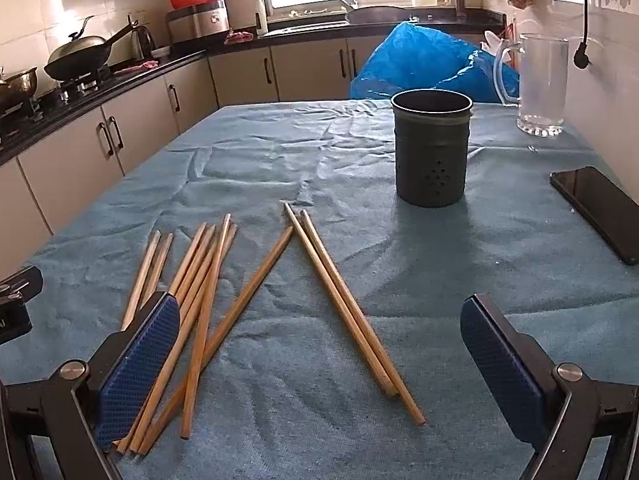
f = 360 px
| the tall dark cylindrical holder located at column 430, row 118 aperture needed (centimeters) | 7 |
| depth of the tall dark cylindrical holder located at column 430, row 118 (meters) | 0.30 |
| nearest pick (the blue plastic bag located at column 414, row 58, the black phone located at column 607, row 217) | black phone |
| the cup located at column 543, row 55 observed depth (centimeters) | 41 |
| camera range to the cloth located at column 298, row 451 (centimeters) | 16 |
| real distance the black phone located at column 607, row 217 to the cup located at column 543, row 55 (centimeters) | 27 |
